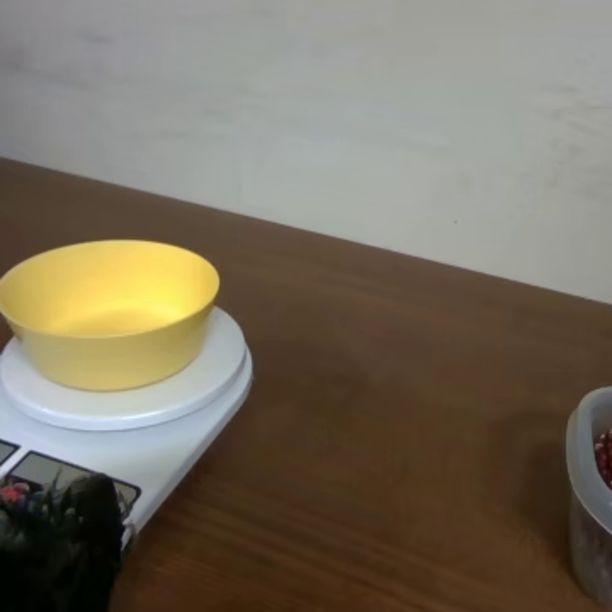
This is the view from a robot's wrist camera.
My fingers vs the pale yellow bowl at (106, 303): how far apart, left to right?
(1) left by 19.2 cm
(2) right by 19.2 cm
(1) left by 19.2 cm
What distance is the scale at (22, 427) from the robot's fingertips?
(1) 58.7 cm
(2) 28.6 cm
(2) 28.6 cm
How far in front of the end effector tip, along its axis, is the pale yellow bowl?
(1) 26.3 cm
(2) 46.0 cm
(3) 8.6 cm
(4) 15.0 cm
(1) 26.3 cm
